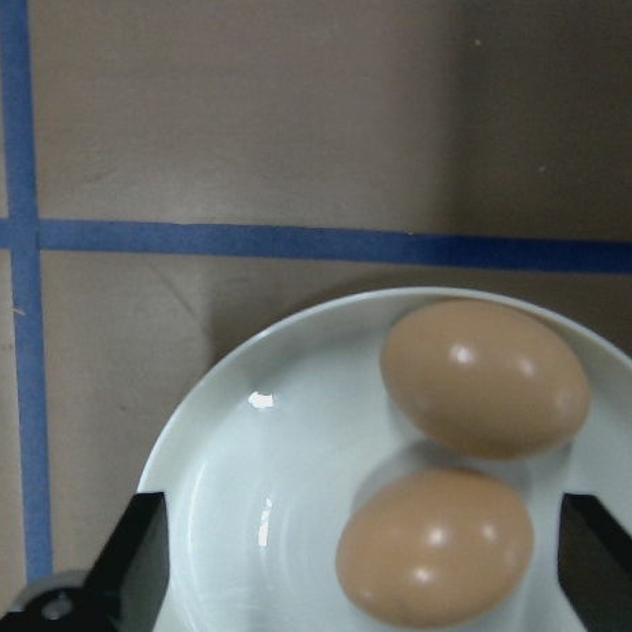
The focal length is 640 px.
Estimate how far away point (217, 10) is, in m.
0.187
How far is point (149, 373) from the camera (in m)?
0.211
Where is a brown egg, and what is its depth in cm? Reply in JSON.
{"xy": [437, 548], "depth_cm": 18.3}
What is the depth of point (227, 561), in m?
0.216
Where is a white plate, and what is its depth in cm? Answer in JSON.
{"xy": [287, 433], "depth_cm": 20.6}
